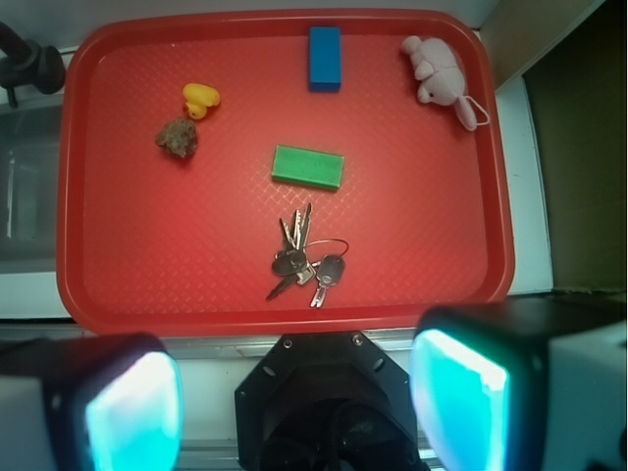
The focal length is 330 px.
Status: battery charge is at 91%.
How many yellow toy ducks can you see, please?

There is one yellow toy duck.

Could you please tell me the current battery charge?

91%

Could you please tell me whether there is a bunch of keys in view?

Yes, there is a bunch of keys in view.

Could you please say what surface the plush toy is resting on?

It is resting on a red plastic tray.

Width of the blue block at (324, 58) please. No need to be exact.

1 in

